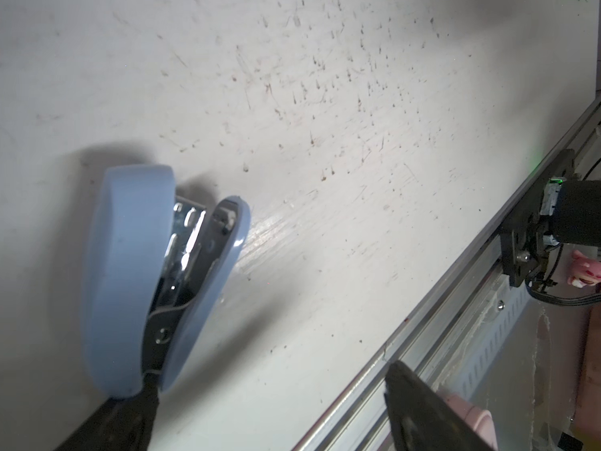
What distance separates the surface at (316, 3) from the camera? (Unit: inches) Just the number. 4.7
What distance separates the surface at (181, 90) from the camera? (Unit: inches) Just the number. 3.4
What distance separates the light-blue stapler located at (137, 276) from the camera? (Unit: inches) Just the number. 2.6
What distance separates the surface at (42, 405) from the camera? (Unit: inches) Just the number. 2.9
